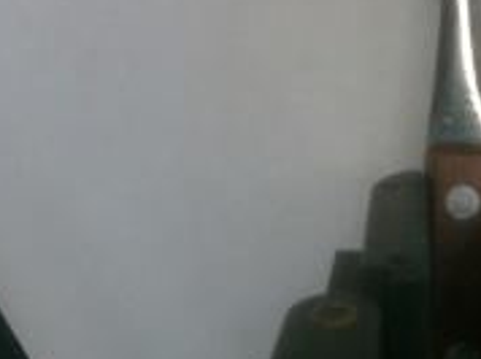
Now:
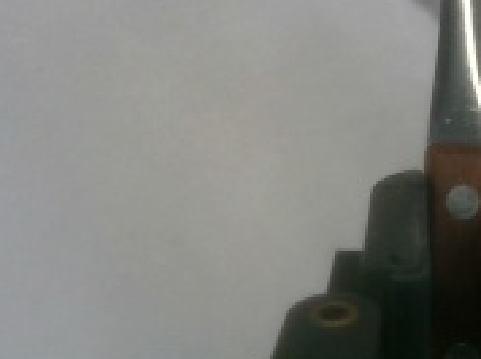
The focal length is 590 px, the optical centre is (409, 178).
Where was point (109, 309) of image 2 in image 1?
[204, 94]
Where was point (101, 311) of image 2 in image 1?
[191, 97]
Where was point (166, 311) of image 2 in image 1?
[298, 109]
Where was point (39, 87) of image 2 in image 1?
out of view
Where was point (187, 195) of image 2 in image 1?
out of view
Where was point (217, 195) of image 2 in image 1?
out of view
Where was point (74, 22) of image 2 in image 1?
out of view
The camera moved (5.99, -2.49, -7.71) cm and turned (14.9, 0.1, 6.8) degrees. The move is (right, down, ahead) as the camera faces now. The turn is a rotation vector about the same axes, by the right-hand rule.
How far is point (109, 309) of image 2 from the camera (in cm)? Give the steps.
In image 1: (204, 94)
Lens distortion: small
Corrected for the turn = (204, 94) rotated by (-14.9, -0.1, -6.8) degrees = (203, 273)
Shift in x = 203 - 109 = 94 px
Pixels from centre = 203 - 409 = -206 px
Depth = (focal length × move right - pixels from centre × move ahead) / shift = (590 × 5.99 - (-206) × (-7.71)) / 94 = (3534.1 - 1588.26) / 94 = 1945.84 / 94 = 20.7 cm
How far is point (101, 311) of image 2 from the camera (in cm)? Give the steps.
In image 1: (191, 97)
Lens distortion: small
Corrected for the turn = (191, 97) rotated by (-14.9, -0.1, -6.8) degrees = (190, 278)
Shift in x = 190 - 101 = 89 px
Pixels from centre = 190 - 409 = -219 px
Depth = (focal length × move right - pixels from centre × move ahead) / shift = (590 × 5.99 - (-219) × (-7.71)) / 89 = (3534.1 - 1688.49) / 89 = 1845.61 / 89 = 20.7 cm
